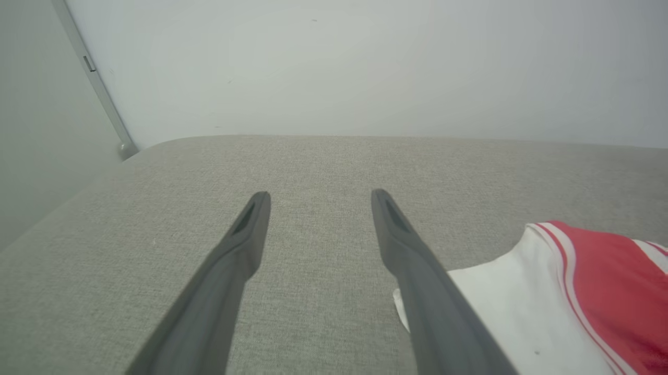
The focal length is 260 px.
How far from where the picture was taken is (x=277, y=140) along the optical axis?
42.7 cm

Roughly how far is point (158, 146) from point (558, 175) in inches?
23.90

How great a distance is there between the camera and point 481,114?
0.557m

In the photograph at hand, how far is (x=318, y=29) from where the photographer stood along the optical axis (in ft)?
1.644

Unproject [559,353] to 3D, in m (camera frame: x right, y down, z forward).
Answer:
(0.137, 0.105, 0.144)

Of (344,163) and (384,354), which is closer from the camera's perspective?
(384,354)

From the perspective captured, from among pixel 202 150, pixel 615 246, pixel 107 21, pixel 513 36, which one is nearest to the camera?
pixel 615 246

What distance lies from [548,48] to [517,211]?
435 millimetres

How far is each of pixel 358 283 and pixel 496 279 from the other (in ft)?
0.337

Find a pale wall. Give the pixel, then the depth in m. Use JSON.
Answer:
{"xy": [338, 68], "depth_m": 0.538}

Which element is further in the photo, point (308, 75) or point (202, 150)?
point (308, 75)

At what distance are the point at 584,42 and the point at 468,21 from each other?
0.758ft

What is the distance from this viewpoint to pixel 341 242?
22.2 cm

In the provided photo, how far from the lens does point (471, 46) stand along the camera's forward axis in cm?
48.5

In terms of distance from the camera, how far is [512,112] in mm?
546

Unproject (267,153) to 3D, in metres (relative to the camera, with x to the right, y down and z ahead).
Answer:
(-0.096, -0.039, 0.375)

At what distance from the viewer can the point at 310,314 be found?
175 mm

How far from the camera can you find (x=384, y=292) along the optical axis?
0.184m
